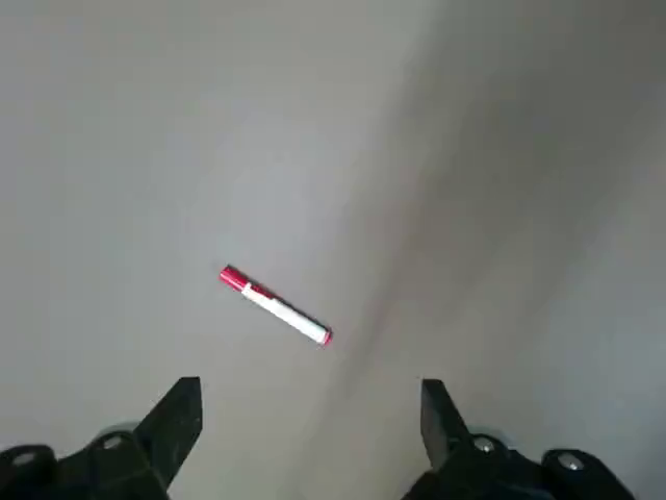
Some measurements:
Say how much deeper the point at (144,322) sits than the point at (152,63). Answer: 7.0 centimeters
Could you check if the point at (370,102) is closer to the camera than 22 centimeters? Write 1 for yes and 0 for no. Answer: 0
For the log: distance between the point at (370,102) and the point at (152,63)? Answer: 21.8 centimeters
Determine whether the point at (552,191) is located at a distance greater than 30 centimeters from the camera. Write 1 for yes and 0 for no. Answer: 1
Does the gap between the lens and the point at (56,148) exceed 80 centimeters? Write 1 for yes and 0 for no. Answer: 0
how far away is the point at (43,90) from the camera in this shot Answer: 40.4 centimeters
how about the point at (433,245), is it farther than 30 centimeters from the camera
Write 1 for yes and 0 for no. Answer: 1
